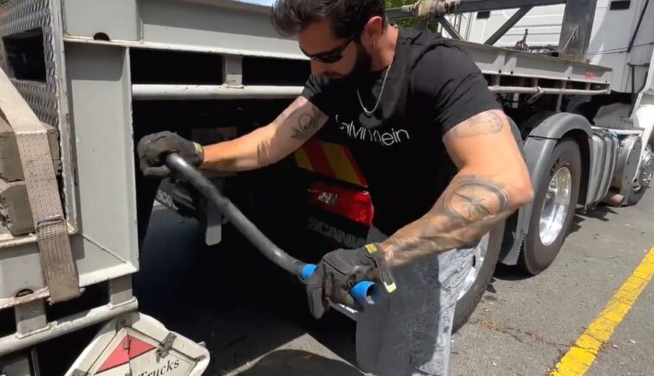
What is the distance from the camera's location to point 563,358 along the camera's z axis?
2749 mm

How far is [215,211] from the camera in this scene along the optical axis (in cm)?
198

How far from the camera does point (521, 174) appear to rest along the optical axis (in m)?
1.37

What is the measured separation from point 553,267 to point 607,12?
273 centimetres

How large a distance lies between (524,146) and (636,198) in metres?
3.68

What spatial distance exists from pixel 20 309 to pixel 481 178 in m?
1.34

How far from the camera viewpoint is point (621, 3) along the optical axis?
15.4 ft

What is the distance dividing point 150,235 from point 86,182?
9.55 ft

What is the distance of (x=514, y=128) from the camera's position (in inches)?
112

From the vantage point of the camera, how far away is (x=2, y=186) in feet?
3.87

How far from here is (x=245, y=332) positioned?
2.78 metres

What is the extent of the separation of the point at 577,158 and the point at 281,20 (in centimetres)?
327

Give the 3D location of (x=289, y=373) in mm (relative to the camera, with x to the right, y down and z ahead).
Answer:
(-204, 979, 2481)

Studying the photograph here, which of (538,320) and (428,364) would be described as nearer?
(428,364)

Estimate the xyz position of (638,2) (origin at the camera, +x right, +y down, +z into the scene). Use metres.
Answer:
(3.01, -1.81, 4.62)

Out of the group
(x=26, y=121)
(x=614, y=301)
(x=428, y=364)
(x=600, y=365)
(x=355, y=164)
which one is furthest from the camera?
(x=614, y=301)

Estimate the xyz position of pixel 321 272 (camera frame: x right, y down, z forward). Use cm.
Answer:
(-2, 25, 138)

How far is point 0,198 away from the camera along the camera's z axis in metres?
1.16

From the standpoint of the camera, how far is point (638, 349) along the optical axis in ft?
9.46

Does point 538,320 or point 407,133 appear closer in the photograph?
point 407,133

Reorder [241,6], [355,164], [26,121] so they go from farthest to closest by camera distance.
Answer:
1. [355,164]
2. [241,6]
3. [26,121]

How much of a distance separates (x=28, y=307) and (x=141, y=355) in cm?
47

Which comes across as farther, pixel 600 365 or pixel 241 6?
pixel 600 365
